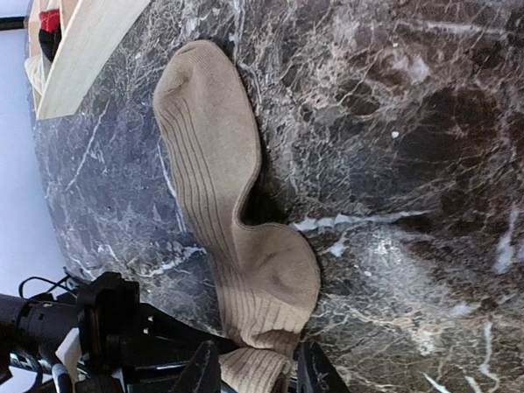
### How far do I need to slide sideways to line up with the plain tan ribbed sock at (265,270) (meters)?
right 0.003 metres

### Along the viewing direction, how far away is the plain tan ribbed sock at (265,270)?
1. 0.168 metres
2. 0.089 metres
3. 0.025 metres
4. 0.047 metres
1

